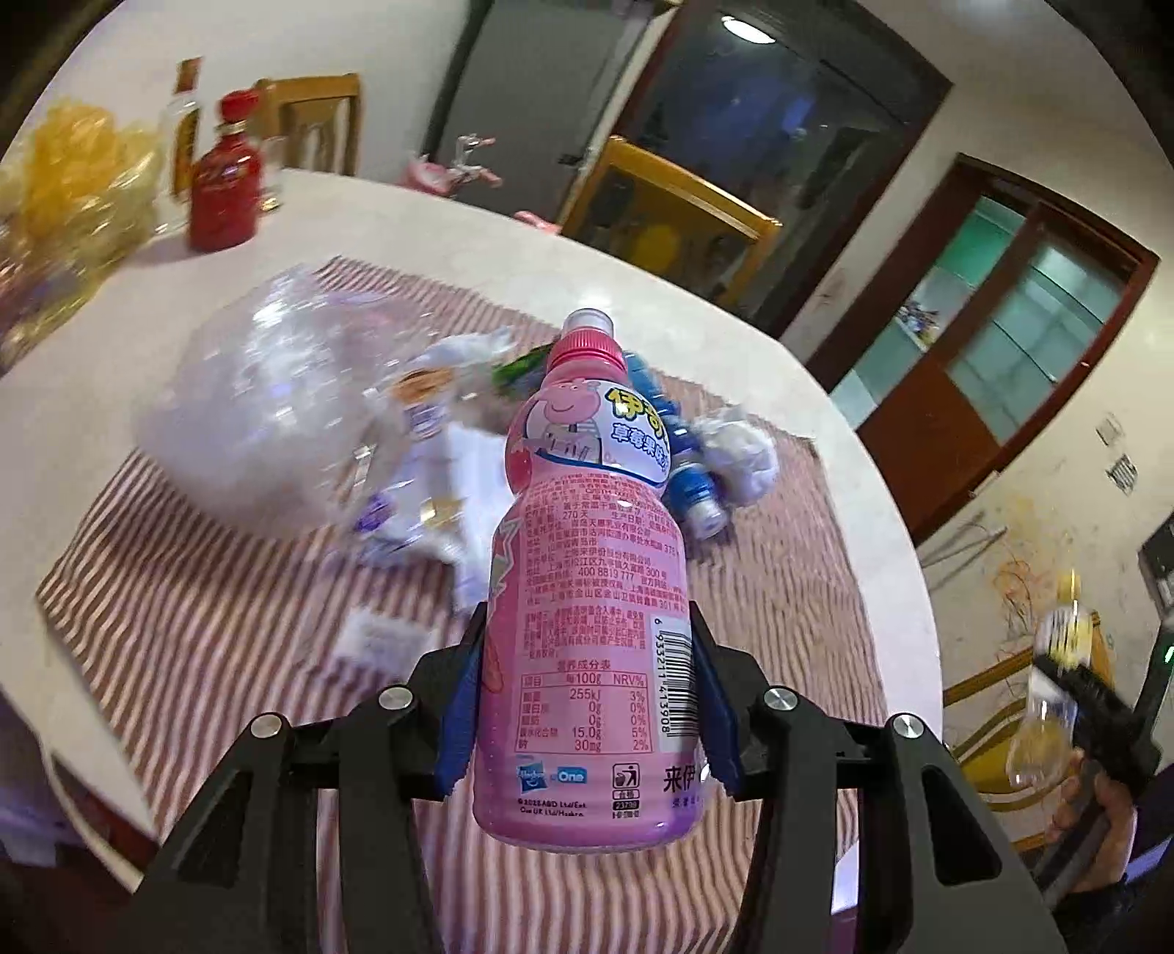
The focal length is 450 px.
Input: If the pink drink bottle at x=588, y=580 is the reference, is the white wad closer to the camera or farther away?
Output: farther
Input: Horizontal direction for moving the pink drink bottle at x=588, y=580 to the striped cloth at x=221, y=610? (left/right)
Output: left
Input: If the robot picked up the white wad and carried it to the striped cloth at x=221, y=610, would that object end up farther from the camera or closer to it than where it started?
Output: closer
Input: Is the pink drink bottle at x=588, y=580 too wide for gripper fingers that max out at 21 mm? Answer yes or no.
Output: yes
Input: What horizontal direction, left or right, takes the striped cloth at x=221, y=610 to the blue bottle at x=690, y=478 in this picture?
Output: right
Input: The blue bottle at x=690, y=478 is staying where it is; to get the striped cloth at x=221, y=610 there, must it go farther from the camera or closer to it?
Output: farther
Input: Take the white wad as the reference point: in the frame, is the striped cloth at x=221, y=610 up or down from it?
Output: down
